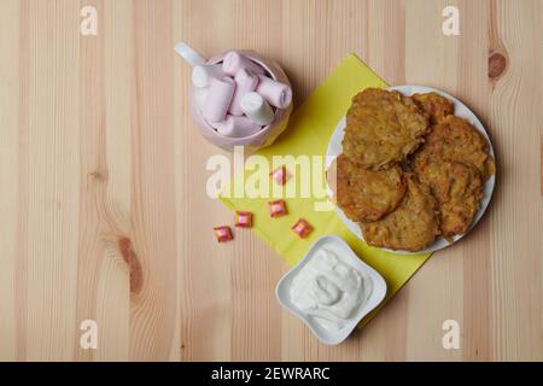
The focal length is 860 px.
Q1. Width of the fried fritter at column 381, row 128 please.
A1. 2.8 inches

Q2. need width of the white square bowl
A2. 2.9 inches

Q3. Would you mind estimating how wide the yellow paper napkin is?
A3. 7.6 inches

Q4. Find the true width of the pink ceramic cup.
A4. 3.2 inches

Q5. Tell me how far into the scene the pink ceramic cup sits, measured from the camera.
A5. 27.7 inches

